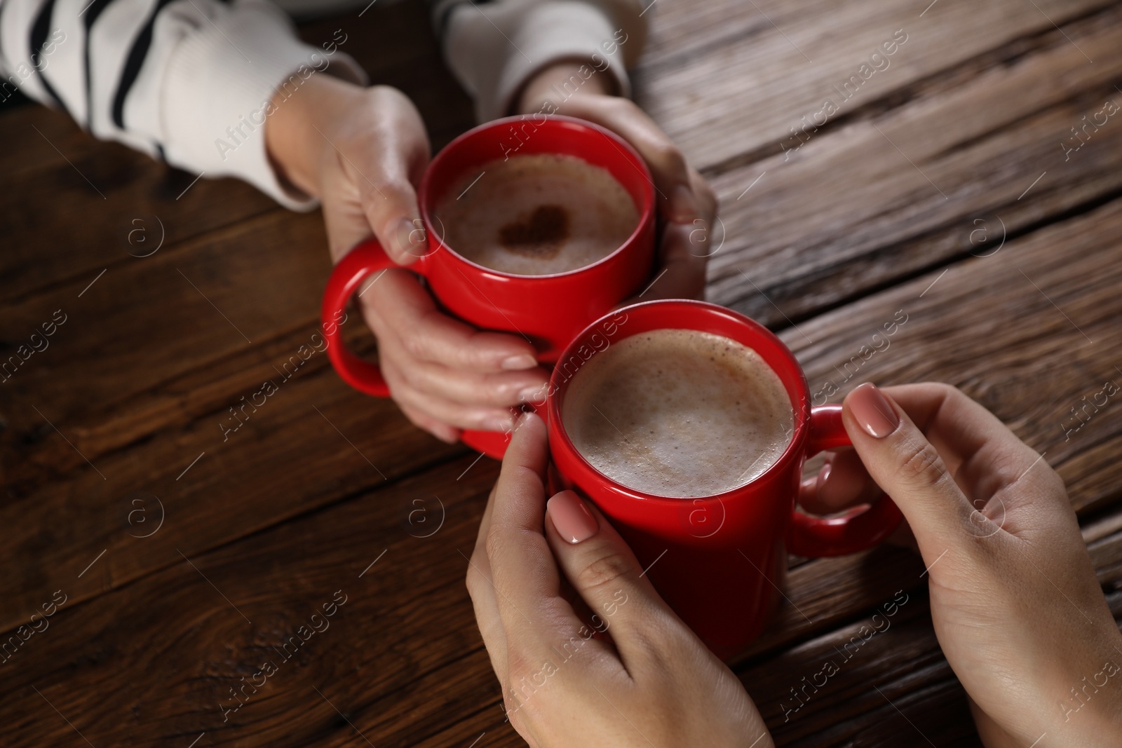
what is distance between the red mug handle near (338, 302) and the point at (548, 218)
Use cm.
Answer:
9.0 cm.
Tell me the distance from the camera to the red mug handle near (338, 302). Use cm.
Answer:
49.2 cm.
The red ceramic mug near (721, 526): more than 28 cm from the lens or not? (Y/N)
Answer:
Y.
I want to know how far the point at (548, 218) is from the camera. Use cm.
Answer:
51.8 cm.
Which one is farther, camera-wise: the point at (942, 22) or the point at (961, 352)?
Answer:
The point at (942, 22).
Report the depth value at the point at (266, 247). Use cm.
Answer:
62.5 cm.
